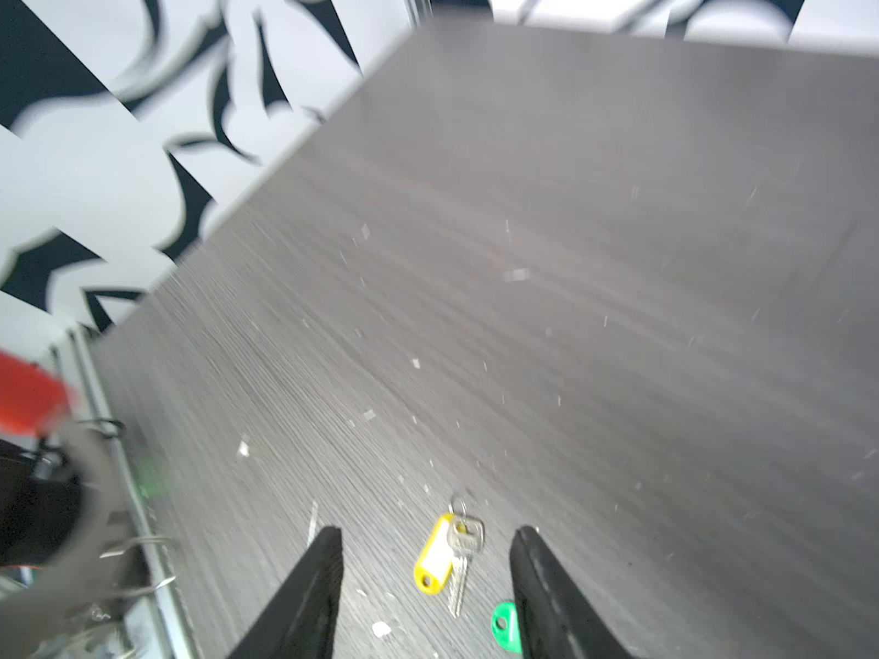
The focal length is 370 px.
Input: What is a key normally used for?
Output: A key is normally used to lock and unlock something, such as a door or padlock.
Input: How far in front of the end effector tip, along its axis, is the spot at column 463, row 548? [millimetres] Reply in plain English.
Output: About 99 mm along the axis.
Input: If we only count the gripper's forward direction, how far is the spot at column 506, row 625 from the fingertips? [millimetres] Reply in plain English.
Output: Close to 62 mm.
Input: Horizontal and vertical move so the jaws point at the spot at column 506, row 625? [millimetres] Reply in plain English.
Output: The move is 49 mm right and 159 mm down.
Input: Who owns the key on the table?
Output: I can't tell who owns the key from the photo.
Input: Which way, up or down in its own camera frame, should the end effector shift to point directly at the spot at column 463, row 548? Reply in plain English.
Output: Move the hand down.
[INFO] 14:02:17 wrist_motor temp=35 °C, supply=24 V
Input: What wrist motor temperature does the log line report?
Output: The log line reports a wrist motor temperature of 35 °C.
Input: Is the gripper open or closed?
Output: It is open.
